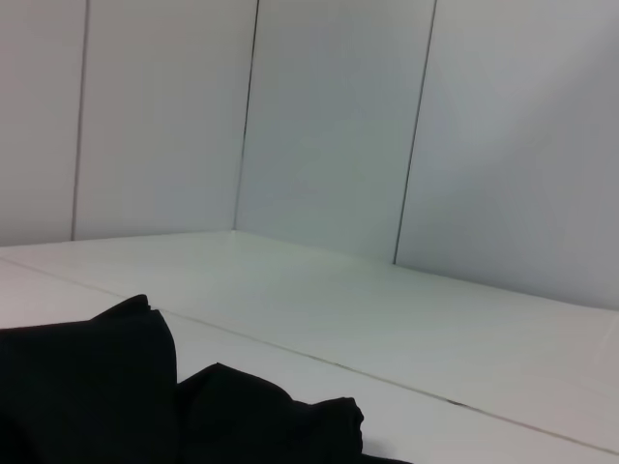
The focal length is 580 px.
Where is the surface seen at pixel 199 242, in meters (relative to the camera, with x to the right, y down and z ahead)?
(-0.217, 0.016, 1.101)

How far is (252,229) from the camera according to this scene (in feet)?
4.12

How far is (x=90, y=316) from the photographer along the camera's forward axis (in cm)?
59.4

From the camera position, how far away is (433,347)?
2.083ft

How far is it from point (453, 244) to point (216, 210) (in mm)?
497

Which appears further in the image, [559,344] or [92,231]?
[92,231]

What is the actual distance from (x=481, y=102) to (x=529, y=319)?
1.284 ft

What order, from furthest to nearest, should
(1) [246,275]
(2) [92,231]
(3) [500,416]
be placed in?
(2) [92,231], (1) [246,275], (3) [500,416]

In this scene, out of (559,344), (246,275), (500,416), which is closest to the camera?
(500,416)

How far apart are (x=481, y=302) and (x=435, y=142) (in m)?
0.31

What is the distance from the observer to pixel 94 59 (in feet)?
3.18

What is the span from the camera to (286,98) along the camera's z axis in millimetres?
1191

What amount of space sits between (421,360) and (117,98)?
712mm

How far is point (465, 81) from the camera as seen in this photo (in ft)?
3.33

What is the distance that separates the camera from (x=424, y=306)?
812 mm

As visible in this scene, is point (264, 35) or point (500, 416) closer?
point (500, 416)

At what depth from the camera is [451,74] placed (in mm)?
1026

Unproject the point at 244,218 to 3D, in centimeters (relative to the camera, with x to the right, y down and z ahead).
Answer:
(-15.3, -3.2, 126.5)

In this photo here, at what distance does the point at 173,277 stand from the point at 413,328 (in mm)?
332

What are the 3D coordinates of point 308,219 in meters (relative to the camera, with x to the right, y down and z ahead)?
(-0.014, -0.028, 1.186)

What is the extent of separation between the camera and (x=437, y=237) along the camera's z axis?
1057mm

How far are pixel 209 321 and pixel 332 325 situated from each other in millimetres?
139

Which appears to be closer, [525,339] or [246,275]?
[525,339]
